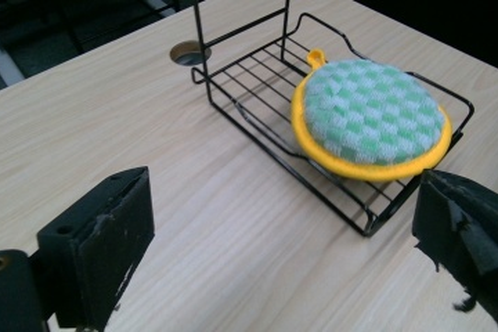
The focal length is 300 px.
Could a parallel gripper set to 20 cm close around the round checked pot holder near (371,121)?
Yes
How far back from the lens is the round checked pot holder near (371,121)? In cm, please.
~21.2 cm
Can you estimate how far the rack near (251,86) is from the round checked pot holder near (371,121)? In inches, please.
~6.0 in
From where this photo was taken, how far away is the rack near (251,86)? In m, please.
~0.324 m
